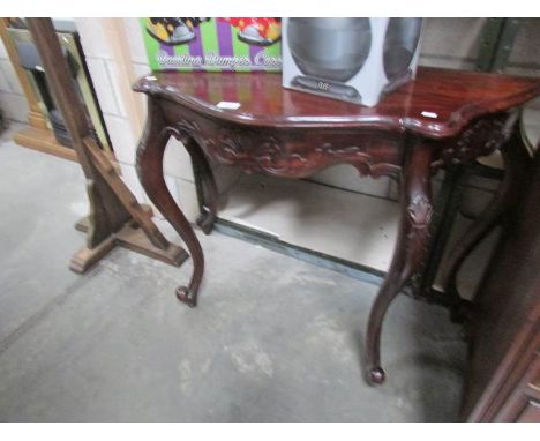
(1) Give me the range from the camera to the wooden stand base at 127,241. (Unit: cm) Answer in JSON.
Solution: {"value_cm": 180}
